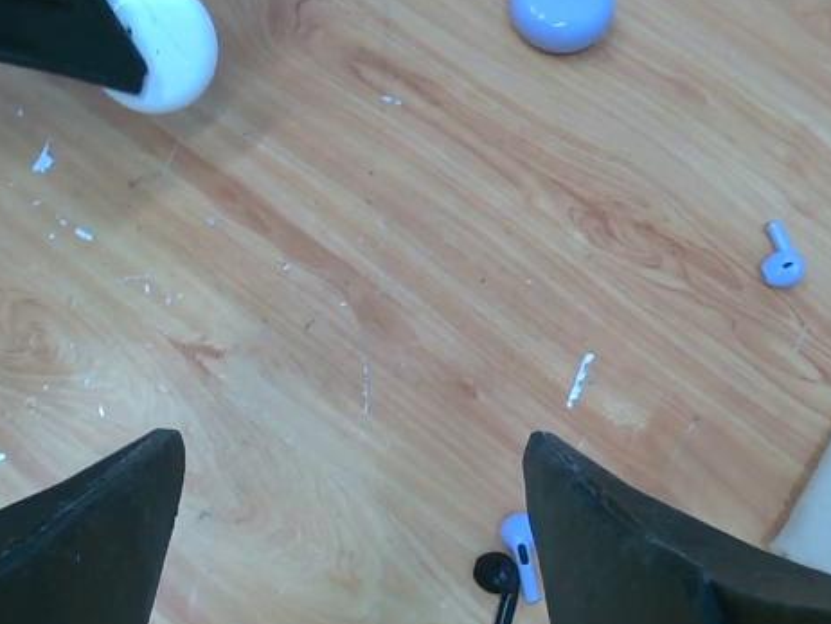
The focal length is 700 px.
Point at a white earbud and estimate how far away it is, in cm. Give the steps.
Location: (517, 534)
Edge pixels: (512, 515), (531, 603)
Apparent size = √((531 - 512)² + (603 - 515)²) = 90 px
Real size ≈ 3.3 cm
Depth = focal length × real size / apparent size = 700 × 3.3 / 90 = 25.7 cm
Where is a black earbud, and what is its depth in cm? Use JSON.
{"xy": [497, 570], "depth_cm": 26.1}
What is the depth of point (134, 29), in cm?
25.2
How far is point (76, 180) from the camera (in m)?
0.307
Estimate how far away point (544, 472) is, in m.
0.134
